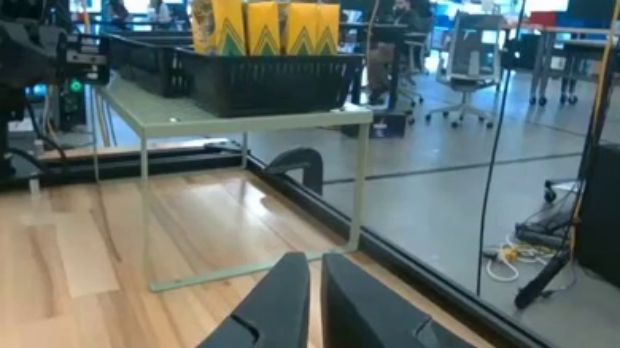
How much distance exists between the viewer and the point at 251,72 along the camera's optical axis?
440mm

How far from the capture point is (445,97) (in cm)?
556.3

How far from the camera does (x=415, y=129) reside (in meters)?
5.120

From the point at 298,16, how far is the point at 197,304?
269 millimetres

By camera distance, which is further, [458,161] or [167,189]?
[458,161]

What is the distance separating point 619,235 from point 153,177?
2.143 m

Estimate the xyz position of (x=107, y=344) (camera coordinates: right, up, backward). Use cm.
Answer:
(-15.5, -13.0, -37.9)

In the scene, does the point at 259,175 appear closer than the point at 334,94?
No

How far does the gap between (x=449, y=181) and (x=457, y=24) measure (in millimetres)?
2201

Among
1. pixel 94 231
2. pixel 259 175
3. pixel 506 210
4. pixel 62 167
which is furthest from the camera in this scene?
pixel 506 210

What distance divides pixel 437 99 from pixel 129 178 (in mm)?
5129

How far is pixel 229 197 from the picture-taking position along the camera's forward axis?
697mm

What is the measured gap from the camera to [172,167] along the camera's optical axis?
77.3 centimetres

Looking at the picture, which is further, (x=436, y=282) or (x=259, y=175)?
(x=259, y=175)

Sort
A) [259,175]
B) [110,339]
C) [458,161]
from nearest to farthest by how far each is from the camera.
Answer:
1. [110,339]
2. [259,175]
3. [458,161]

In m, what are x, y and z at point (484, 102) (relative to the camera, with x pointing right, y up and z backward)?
(1.849, 0.764, -5.658)

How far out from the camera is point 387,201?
3199 mm

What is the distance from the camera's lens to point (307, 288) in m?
0.085

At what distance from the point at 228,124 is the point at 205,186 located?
1.000ft

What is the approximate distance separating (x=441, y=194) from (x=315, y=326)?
337.6 cm

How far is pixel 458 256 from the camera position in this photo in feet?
8.251

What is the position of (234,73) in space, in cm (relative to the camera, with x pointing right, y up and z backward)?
(-6.4, 8.4, -43.2)

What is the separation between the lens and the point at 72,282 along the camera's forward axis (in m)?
0.459
